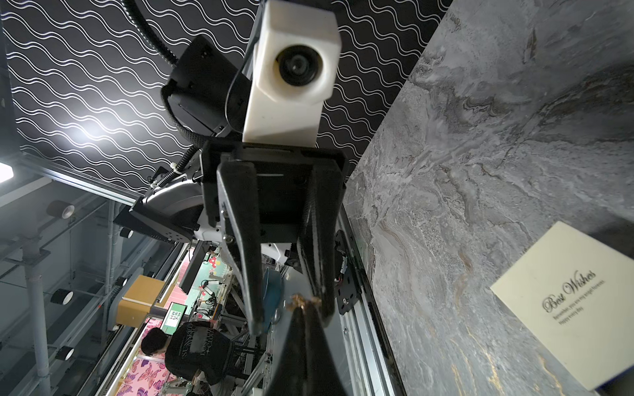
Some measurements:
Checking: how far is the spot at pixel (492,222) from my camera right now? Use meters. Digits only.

0.264

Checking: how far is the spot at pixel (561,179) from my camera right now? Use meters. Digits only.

0.218

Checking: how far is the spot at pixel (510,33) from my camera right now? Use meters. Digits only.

0.331

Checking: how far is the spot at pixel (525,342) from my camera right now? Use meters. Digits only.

0.203

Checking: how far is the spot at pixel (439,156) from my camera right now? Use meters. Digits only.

0.379

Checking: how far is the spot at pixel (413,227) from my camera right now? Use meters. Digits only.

0.379

